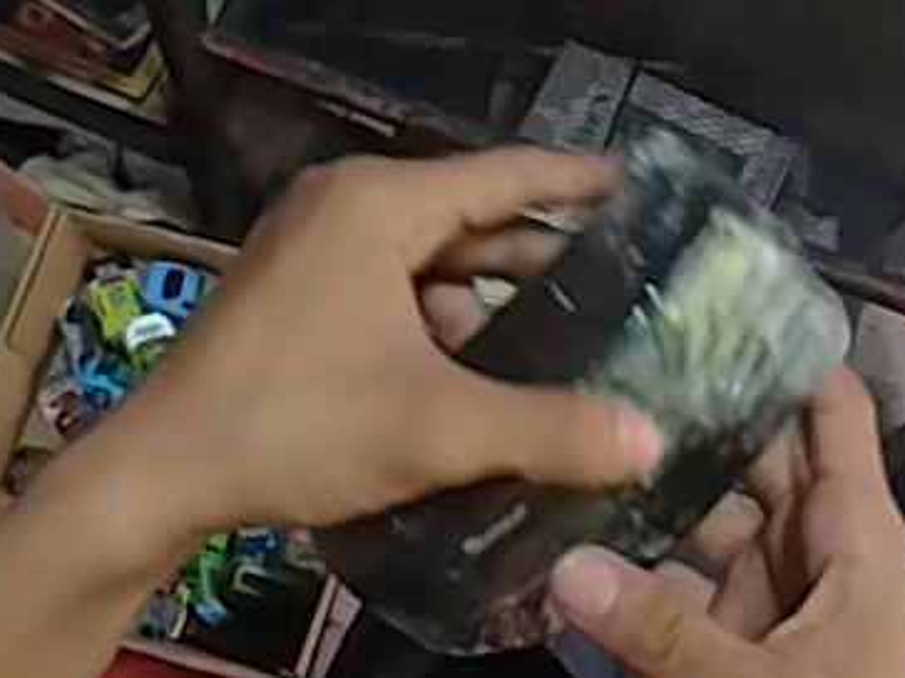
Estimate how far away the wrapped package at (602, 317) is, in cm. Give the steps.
Opposite edges: (769, 213), (418, 643)
Physical span ≈ 13.3 cm
Span in pixels = √((769 - 418)² + (643 - 213)²) = 555 px
Focal length ≈ 1410 px
Distance from the camera = focal length · physical span / span in pixels = 1410 · 13.3 / 555 = 33.8 cm
